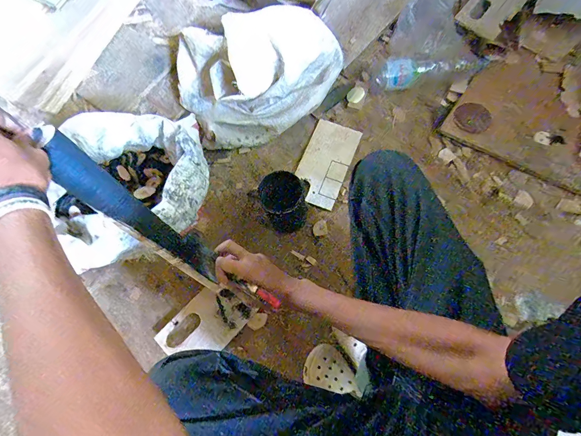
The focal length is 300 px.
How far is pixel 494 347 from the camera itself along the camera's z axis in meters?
0.342

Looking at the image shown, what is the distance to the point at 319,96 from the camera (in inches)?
32.70

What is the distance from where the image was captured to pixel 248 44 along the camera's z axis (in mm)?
756

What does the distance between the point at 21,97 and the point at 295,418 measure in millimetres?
1118

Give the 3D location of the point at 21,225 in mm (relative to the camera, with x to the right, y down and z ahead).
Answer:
(-213, 6, 232)

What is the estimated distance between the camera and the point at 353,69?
3.002 ft

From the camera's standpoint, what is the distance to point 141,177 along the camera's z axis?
0.739 meters

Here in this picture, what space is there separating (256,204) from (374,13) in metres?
0.706

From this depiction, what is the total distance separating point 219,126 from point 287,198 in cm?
28.8

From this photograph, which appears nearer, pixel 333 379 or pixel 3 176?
pixel 3 176

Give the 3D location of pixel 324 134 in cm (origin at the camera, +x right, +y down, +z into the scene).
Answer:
(9.6, -24.2, 86.8)

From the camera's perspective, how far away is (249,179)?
2.800 feet

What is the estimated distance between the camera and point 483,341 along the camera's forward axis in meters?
0.350

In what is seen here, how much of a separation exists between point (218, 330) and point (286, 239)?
0.268 metres

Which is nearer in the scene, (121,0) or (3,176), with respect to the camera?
(3,176)

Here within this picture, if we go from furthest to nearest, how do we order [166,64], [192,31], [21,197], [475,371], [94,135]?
1. [166,64]
2. [192,31]
3. [94,135]
4. [475,371]
5. [21,197]

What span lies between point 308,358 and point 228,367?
0.979 ft

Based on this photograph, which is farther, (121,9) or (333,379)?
(121,9)

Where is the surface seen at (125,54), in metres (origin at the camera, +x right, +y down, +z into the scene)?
(-0.535, -0.530, 0.949)

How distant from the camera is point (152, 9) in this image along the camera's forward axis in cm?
103.6

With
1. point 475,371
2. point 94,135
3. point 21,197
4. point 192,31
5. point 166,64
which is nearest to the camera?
point 21,197

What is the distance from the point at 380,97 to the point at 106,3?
974mm

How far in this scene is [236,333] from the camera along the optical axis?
0.687 metres
